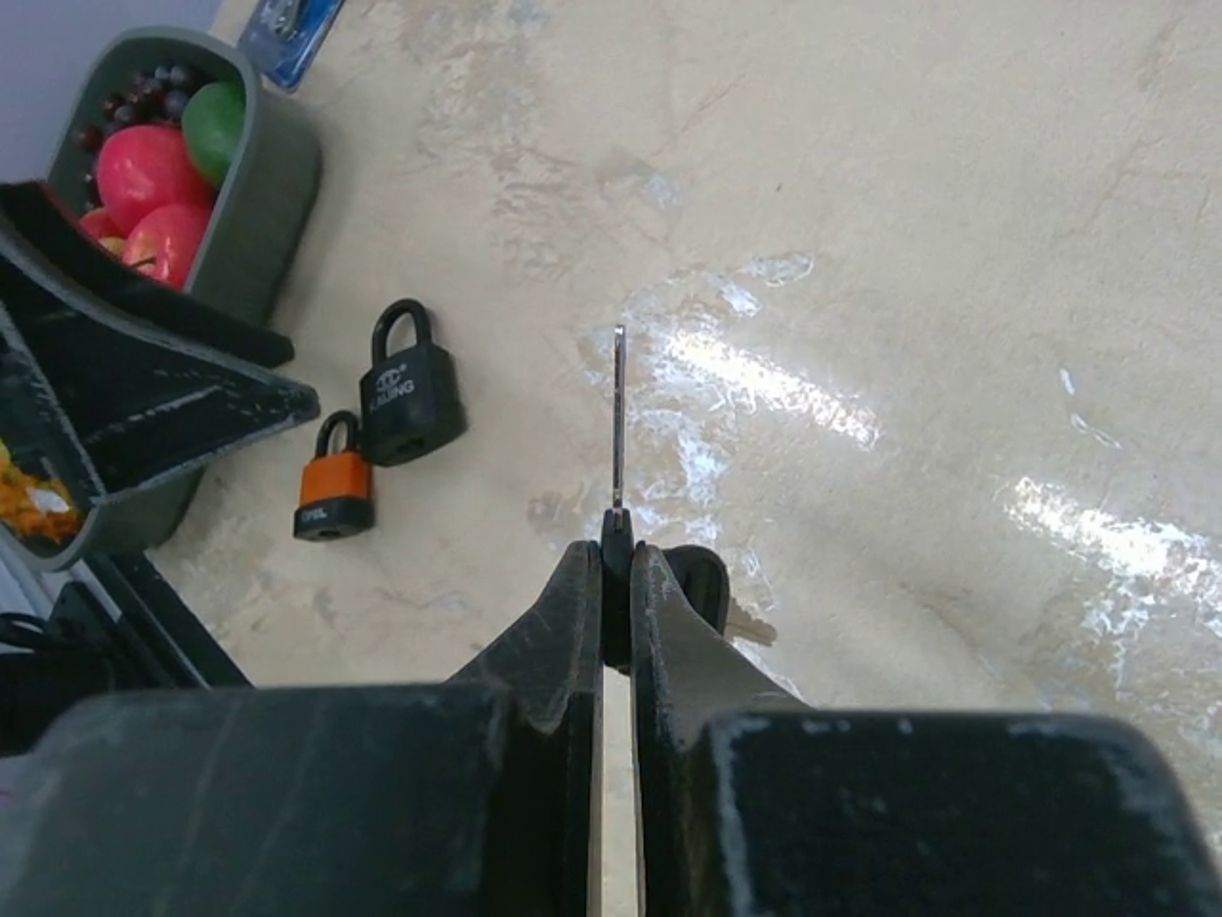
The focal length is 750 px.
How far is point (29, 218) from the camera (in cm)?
29.7
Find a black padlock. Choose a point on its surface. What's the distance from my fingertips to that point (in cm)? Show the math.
Where the fingertips would meet: at (619, 560), depth ≈ 14.9 cm
Black padlock: at (409, 390), depth ≈ 37.4 cm
Ahead = object depth - fingertip depth = 37.4 - 14.9 = 22.5 cm
Right of the fingertips ≈ -10.7 cm
Down from the fingertips ≈ -5.8 cm
Total distance = √(ahead² + right² + down²) = √(22.5² + (-10.7)² + (-5.8)²) = 25.6 cm
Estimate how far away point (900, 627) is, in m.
0.27
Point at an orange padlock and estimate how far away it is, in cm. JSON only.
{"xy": [337, 482], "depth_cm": 40.1}
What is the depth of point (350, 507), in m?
0.40
